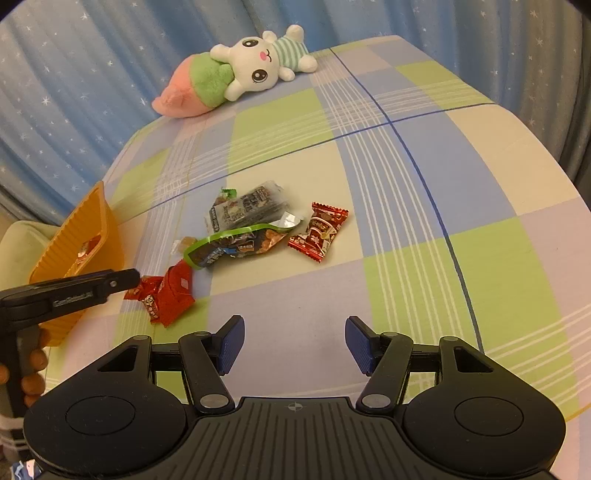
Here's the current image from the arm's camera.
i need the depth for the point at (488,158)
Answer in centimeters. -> 22.2 cm
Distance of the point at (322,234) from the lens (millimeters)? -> 234 mm
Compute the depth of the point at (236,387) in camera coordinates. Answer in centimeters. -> 20.0 cm
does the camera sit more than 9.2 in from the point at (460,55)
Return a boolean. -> true
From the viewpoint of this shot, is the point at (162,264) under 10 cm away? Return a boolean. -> false
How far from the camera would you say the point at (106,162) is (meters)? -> 0.822 m
